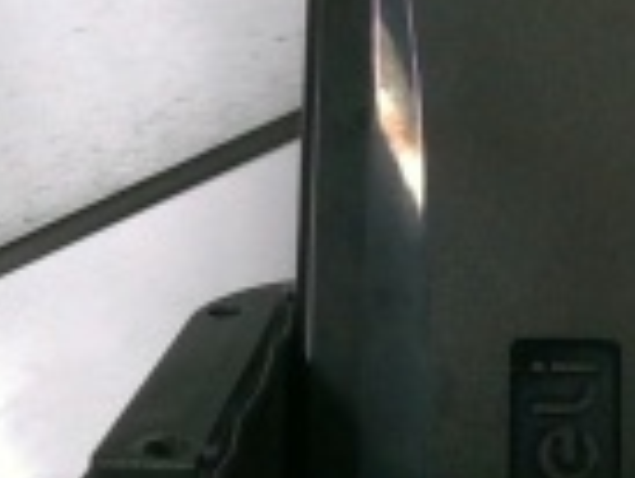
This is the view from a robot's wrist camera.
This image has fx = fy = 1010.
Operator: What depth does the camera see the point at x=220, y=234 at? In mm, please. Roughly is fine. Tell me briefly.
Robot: Close to 123 mm.
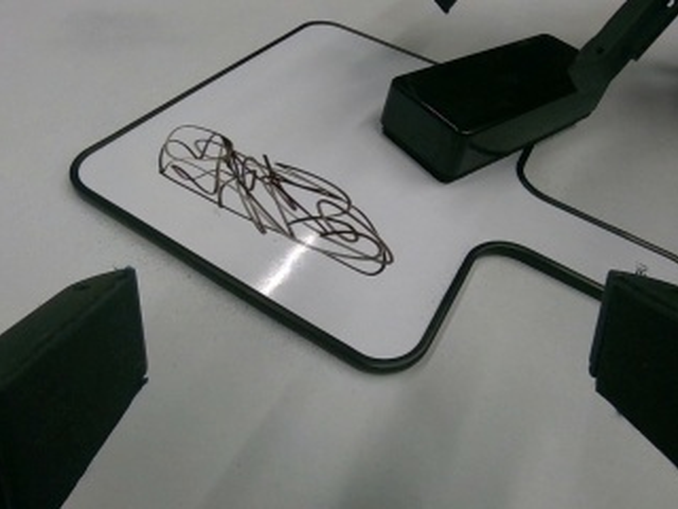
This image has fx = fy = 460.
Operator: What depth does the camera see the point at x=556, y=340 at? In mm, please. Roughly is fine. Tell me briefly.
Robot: Close to 170 mm.
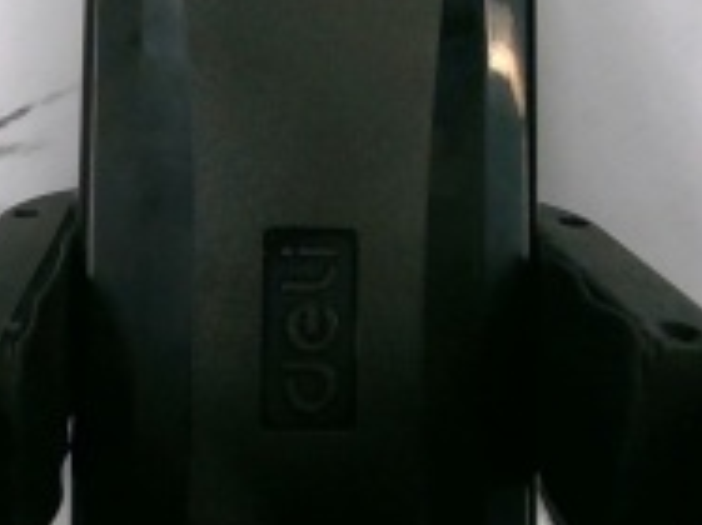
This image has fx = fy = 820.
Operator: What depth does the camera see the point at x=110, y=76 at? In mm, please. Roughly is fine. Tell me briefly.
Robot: Close to 75 mm.
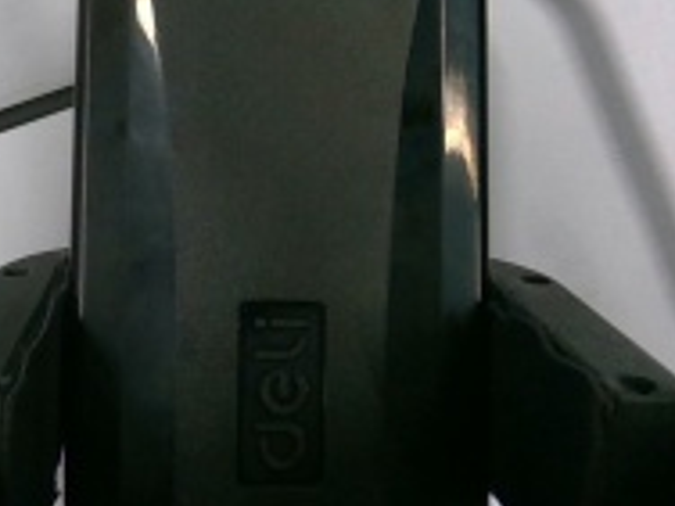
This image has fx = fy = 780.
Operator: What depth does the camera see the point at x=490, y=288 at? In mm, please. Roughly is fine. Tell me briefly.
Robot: Close to 86 mm.
